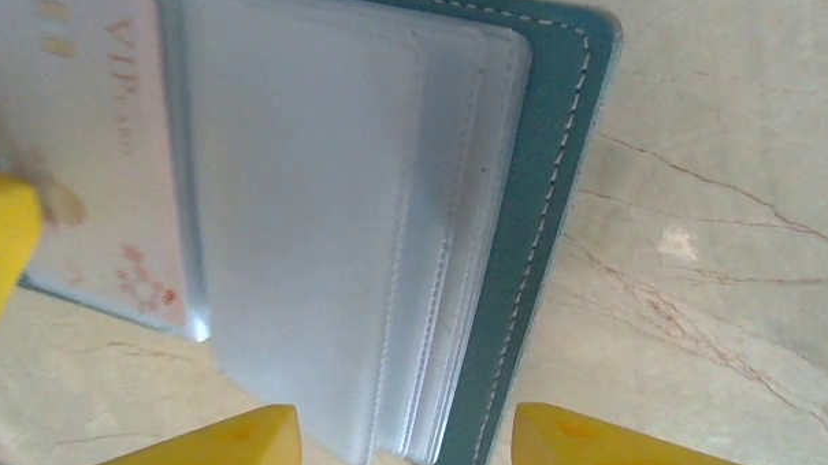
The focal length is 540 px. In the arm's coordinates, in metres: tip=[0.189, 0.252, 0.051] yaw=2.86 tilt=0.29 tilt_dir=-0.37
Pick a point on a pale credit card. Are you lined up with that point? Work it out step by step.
Pale credit card: pixel (63, 49)
Going straight down, the gripper lands at: (438, 341)
Offset right in the picture ~ -0.087 m
Offset up in the picture ~ 0.058 m
Picture right, in the arm's axes = (cos(yaw), sin(yaw)) = (cos(2.86), sin(2.86)) = (-0.961, 0.278)
Picture up, in the arm's axes = (-sin(yaw), cos(yaw)) = (-0.278, -0.961)
Move = offset right * picture right + offset up * picture up = -0.087 * (-0.961, 0.278) + 0.058 * (-0.278, -0.961) = (0.067, -0.080) m
Goal = tip + move = (0.189, 0.252) + (0.067, -0.080) = (0.256, 0.172) m
Length of the move = sqrt(0.067**2 + (-0.080)**2) = 0.104 m
Lined up (within 0.02 m)? 0.104 >= 0.02, so no
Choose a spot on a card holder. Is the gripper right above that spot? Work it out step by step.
Card holder: pixel (377, 138)
Going straight down, the gripper lands at: (438, 341)
Offset right in the picture ~ -0.011 m
Offset up in the picture ~ 0.045 m
Picture right, in the arm's axes = (cos(yaw), sin(yaw)) = (cos(2.86), sin(2.86)) = (-0.961, 0.278)
Picture up, in the arm's axes = (-sin(yaw), cos(yaw)) = (-0.278, -0.961)
Move = offset right * picture right + offset up * picture up = -0.011 * (-0.961, 0.278) + 0.045 * (-0.278, -0.961) = (-0.002, -0.046) m
Goal = tip + move = (0.189, 0.252) + (-0.002, -0.046) = (0.187, 0.206) m
Length of the move = sqrt((-0.002)**2 + (-0.046)**2) = 0.046 m
Lined up (within 0.02 m)? 0.046 >= 0.02, so no
